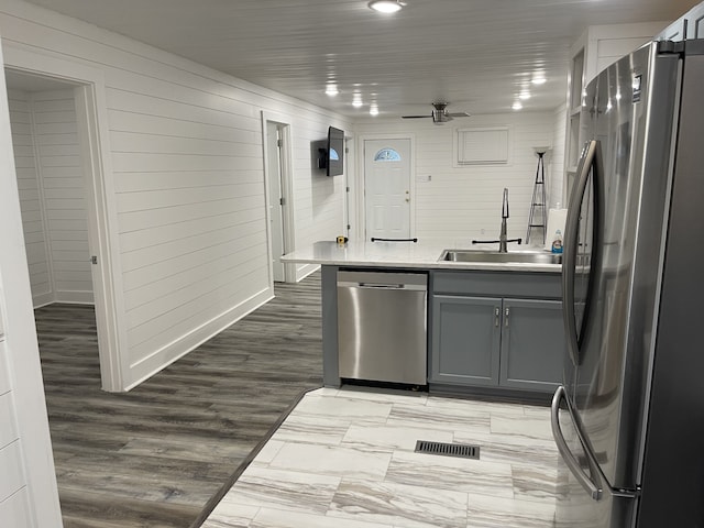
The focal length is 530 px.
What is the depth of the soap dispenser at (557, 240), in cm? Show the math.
Edges: (558, 229), (556, 253)
Actual span ~ 16.3 cm
Span in pixels = sqrt((558 - 556)**2 + (253 - 229)**2) = 24 px
Distance = focal length * actual span / span in pixels = 530 * 16.3 / 24 = 360.0 cm
